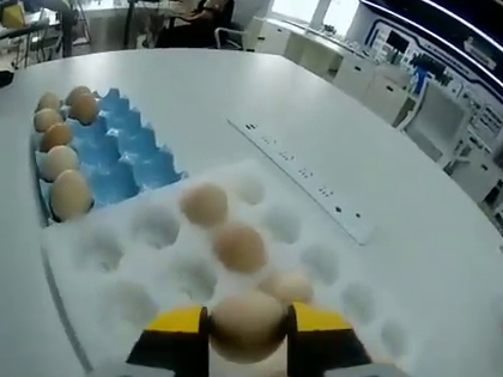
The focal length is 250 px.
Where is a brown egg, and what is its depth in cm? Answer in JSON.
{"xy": [204, 204], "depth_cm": 20.8}
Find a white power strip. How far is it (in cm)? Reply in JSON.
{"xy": [334, 204], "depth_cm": 33.4}
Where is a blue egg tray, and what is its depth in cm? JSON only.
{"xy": [123, 163], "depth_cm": 22.5}
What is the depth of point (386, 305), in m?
0.193
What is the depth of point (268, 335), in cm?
9.4
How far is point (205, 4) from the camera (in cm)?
162.0
